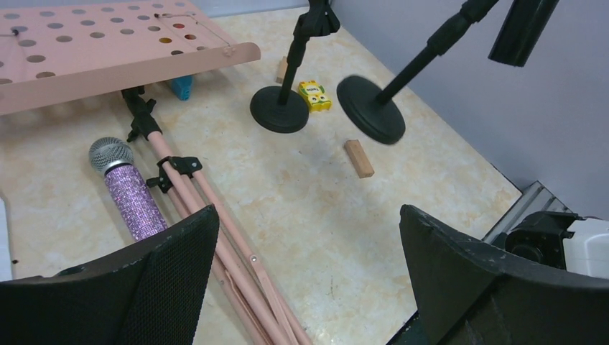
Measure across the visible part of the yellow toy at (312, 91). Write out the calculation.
Physical size: about 7.0 cm
Edge pixels: (306, 81), (323, 110)
Size in pixels = sqrt((323 - 306)^2 + (110 - 81)^2) = 34 px
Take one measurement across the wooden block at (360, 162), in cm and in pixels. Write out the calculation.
Physical size: about 7.8 cm
Edge pixels: (349, 140), (368, 177)
Size in pixels = sqrt((368 - 349)^2 + (177 - 140)^2) = 42 px
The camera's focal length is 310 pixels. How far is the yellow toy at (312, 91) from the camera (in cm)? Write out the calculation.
Depth = focal length * physical size / size in pixels = 310 * 7.0 / 34 = 63.8 cm
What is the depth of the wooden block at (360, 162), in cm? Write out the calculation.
Depth = focal length * physical size / size in pixels = 310 * 7.8 / 42 = 57.6 cm
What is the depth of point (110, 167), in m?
0.39
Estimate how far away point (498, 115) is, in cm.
69.1
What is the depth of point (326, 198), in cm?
50.2
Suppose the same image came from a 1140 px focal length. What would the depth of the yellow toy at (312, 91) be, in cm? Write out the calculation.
Depth = focal length * physical size / size in pixels = 1140 * 7.0 / 34 = 234.7 cm
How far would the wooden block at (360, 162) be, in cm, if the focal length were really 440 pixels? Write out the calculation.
Depth = focal length * physical size / size in pixels = 440 * 7.8 / 42 = 81.7 cm
